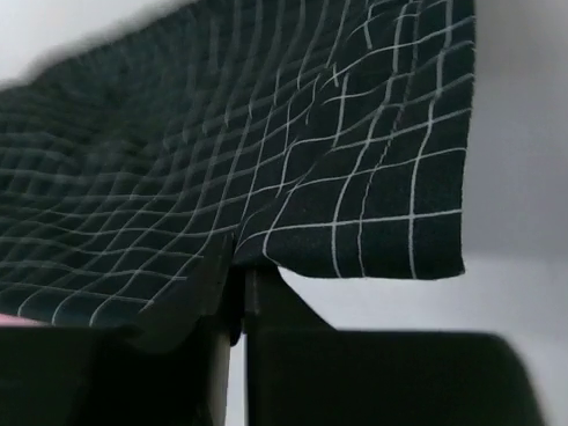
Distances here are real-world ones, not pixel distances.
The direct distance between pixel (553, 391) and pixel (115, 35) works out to 44 cm.
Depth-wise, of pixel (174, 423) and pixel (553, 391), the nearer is pixel (174, 423).
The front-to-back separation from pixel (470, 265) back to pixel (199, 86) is 7 cm.
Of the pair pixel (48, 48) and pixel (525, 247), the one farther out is pixel (48, 48).
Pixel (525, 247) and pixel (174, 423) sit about 27 cm from each other.
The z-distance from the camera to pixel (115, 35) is 42 cm.
